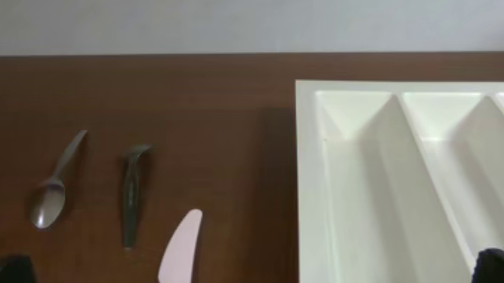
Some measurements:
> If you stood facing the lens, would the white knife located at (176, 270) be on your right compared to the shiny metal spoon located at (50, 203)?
no
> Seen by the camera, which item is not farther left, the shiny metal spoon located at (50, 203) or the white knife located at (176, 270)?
the white knife
